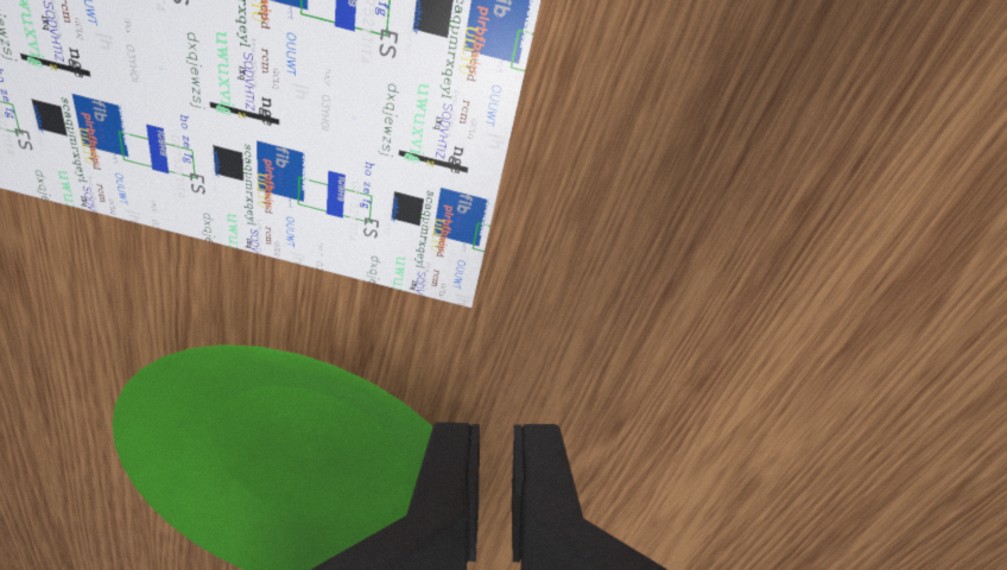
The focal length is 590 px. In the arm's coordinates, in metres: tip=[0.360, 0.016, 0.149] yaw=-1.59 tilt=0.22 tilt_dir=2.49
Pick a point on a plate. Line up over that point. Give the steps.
Plate: pixel (267, 453)
Where the gripper would land: (543, 207)
Error right in the image ≈ -0.152 m
Error up in the image ≈ -0.168 m
Image right, in the arm's axes = (cos(yaw), sin(yaw)) = (cos(-1.59), sin(-1.59)) = (-0.019, -1.000)
Image up, in the arm's axes = (-sin(yaw), cos(yaw)) = (1.000, -0.019)
Move = error right × image right + error up × image up = -0.152 × (-0.019, -1.000) + (-0.168) × (1.000, -0.019) = (-0.165, 0.155) m
Target = tip + move = (0.360, 0.016) + (-0.165, 0.155) = (0.195, 0.171) m
Distance to move = √((-0.165)² + 0.155²) = 0.226 m
Lined up before moving (within 0.02 m)? 0.226 ≥ 0.02, so no
